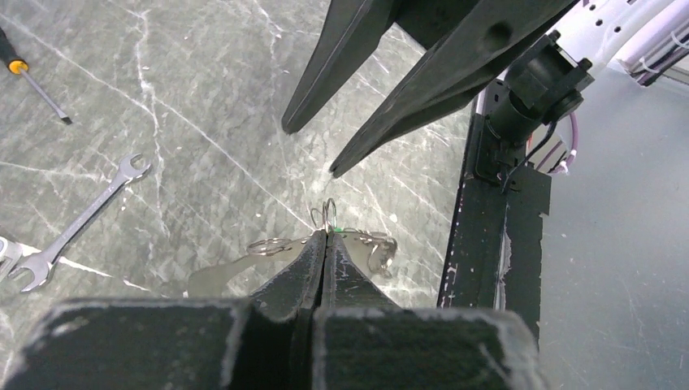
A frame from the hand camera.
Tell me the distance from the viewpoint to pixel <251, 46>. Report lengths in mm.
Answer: The camera is 518 millimetres from pixel <251, 46>.
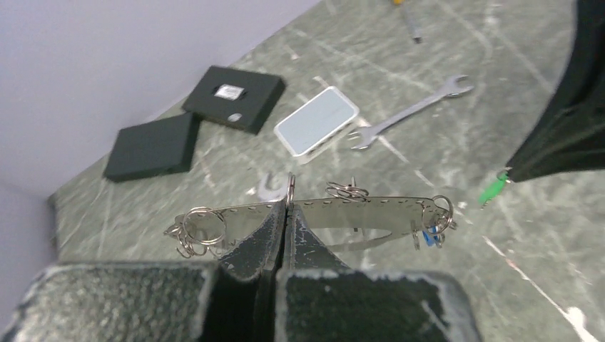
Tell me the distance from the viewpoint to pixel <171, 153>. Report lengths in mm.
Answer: The camera is 477 millimetres from pixel <171, 153>.
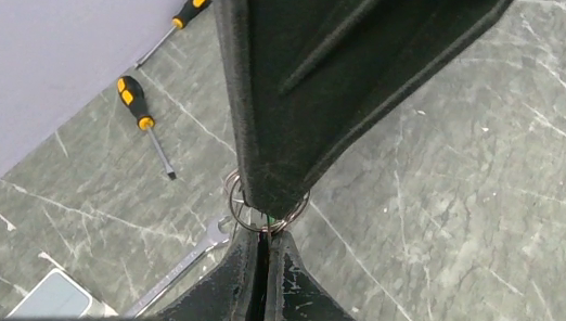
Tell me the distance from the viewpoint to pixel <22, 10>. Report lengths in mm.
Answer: The camera is 567 millimetres from pixel <22, 10>.
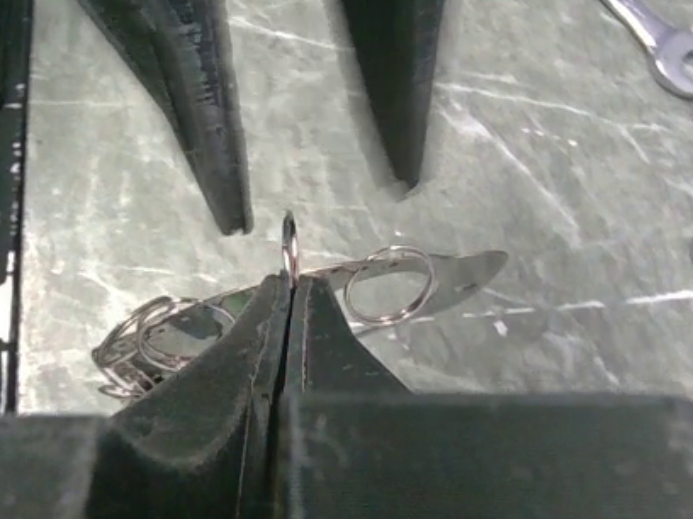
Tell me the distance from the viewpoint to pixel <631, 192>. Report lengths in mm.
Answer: The camera is 446 millimetres from pixel <631, 192>.
